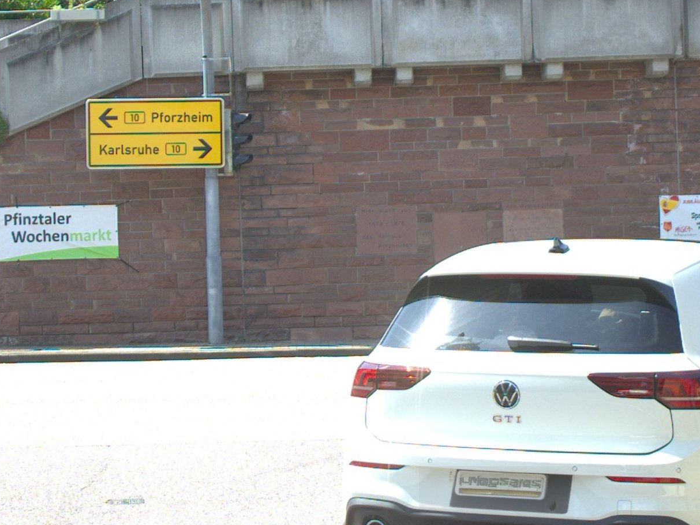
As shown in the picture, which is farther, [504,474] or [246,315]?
[246,315]

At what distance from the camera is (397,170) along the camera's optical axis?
29.6m

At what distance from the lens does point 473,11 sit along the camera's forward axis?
28983 millimetres

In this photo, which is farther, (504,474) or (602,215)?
(602,215)

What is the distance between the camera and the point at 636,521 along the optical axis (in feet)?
25.5

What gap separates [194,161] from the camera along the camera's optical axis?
28788 millimetres

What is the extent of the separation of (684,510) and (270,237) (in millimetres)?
21886

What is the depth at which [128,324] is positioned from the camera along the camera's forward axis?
29.4 m

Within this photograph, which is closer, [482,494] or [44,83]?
[482,494]

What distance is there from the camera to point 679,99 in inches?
1170

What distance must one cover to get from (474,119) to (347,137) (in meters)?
1.91

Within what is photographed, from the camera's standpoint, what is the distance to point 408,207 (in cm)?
2959

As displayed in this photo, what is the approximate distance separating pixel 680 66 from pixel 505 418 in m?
22.1

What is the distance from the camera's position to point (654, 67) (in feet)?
97.3

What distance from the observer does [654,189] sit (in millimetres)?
29700

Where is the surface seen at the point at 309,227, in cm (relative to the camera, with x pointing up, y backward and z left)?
(52, -2953, 60)

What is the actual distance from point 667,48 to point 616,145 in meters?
1.63

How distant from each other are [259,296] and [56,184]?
3443 mm

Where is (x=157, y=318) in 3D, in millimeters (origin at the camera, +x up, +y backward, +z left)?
(-833, -29303, 2868)

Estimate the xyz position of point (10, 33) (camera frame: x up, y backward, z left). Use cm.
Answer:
(371, -3204, 553)

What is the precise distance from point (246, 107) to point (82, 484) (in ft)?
58.1
